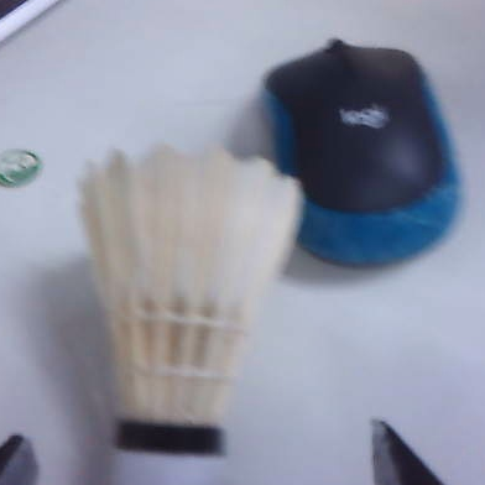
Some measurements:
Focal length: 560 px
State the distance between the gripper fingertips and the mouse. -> 0.100 metres.
